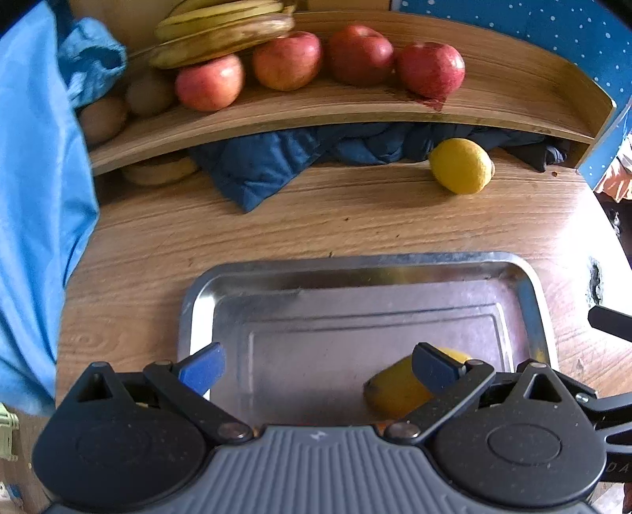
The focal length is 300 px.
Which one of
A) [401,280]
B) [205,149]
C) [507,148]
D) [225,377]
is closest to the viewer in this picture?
[225,377]

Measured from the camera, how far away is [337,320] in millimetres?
213

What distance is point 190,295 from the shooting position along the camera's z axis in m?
0.21

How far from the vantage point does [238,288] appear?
222 millimetres

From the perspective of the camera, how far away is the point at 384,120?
235mm

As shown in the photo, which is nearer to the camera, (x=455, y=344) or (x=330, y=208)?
(x=455, y=344)

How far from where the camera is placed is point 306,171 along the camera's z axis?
0.921 feet

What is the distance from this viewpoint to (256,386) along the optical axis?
19.3 centimetres

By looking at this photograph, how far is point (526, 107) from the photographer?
240mm

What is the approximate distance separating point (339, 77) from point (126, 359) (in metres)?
0.32

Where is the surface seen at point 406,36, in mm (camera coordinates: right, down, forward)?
(97, -256, 232)

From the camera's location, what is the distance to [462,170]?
0.757 feet

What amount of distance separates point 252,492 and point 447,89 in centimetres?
30.2

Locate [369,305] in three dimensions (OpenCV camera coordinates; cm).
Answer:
(3.8, 2.5, 21.7)

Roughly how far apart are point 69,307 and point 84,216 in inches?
3.86

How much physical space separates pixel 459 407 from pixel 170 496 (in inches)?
2.79

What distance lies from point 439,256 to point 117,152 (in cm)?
31.3

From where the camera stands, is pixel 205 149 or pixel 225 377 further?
pixel 205 149

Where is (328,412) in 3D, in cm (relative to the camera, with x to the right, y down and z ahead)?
(0.7, 9.6, 18.5)

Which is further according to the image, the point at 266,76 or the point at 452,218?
the point at 452,218

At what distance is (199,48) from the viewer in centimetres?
16.7

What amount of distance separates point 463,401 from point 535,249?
0.25 meters

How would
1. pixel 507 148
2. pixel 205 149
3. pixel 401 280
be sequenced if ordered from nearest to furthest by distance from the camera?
pixel 401 280, pixel 205 149, pixel 507 148
